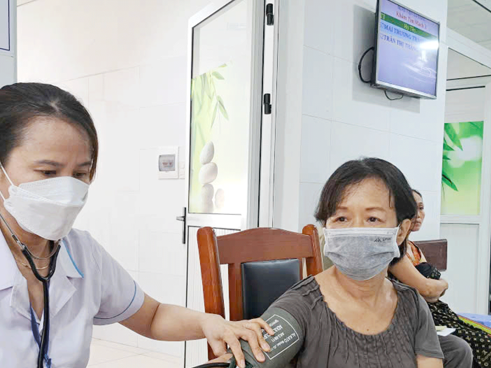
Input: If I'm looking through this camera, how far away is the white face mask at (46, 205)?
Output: 1.22 m.
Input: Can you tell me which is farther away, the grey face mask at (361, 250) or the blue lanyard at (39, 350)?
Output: The grey face mask.
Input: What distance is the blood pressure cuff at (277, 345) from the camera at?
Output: 1.34 m.
